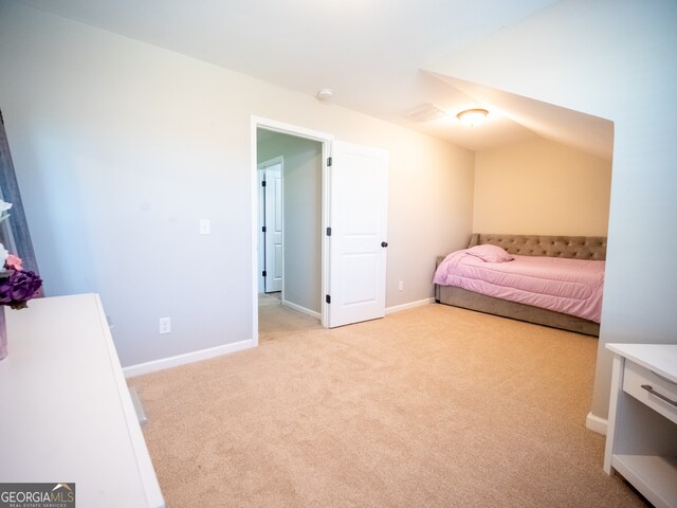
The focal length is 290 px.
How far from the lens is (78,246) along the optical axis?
6.30 feet

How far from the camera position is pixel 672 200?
1316 millimetres

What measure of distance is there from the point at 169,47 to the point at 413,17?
171 cm

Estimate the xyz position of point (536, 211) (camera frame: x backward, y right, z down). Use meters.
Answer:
(-4.44, 3.00, -0.65)

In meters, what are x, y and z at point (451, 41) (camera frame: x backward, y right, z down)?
(-2.03, 0.78, -1.47)

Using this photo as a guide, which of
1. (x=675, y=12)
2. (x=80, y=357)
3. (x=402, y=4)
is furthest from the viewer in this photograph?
(x=402, y=4)

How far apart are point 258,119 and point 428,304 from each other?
326cm

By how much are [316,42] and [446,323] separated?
2995 millimetres

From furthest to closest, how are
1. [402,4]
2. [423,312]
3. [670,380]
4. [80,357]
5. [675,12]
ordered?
1. [423,312]
2. [402,4]
3. [675,12]
4. [670,380]
5. [80,357]

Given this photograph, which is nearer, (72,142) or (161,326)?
(72,142)

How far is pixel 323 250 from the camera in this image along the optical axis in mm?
3248

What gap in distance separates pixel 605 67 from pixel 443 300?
3225mm

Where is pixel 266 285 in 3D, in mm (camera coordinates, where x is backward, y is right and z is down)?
(-4941, -1219, 525)

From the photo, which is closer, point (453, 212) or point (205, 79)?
point (205, 79)

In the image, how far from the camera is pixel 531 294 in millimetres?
3336

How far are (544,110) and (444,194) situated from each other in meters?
2.51

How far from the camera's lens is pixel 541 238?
4.30m

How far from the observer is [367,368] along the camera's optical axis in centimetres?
227

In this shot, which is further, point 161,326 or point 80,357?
point 161,326

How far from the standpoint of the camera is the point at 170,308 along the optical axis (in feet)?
7.46

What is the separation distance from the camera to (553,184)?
4.23 m

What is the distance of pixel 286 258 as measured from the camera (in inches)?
163

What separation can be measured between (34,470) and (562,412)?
231cm
